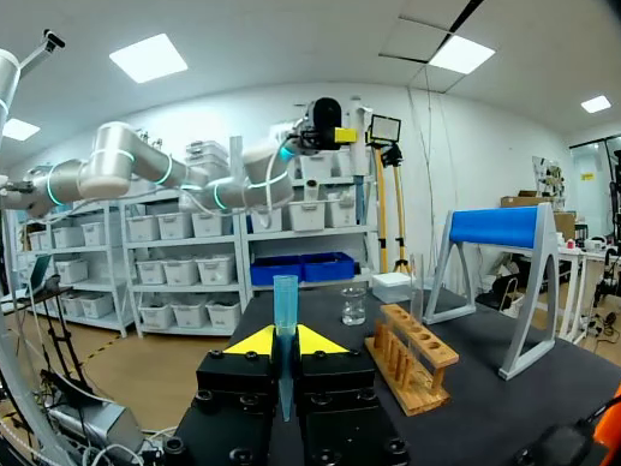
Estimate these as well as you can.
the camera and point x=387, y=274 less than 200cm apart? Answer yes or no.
Yes
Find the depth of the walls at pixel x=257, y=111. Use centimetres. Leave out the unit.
252
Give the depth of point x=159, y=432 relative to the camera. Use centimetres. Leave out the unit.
81
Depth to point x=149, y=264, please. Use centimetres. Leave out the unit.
201
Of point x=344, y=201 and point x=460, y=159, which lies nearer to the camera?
point x=344, y=201
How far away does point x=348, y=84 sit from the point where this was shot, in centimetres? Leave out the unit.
259
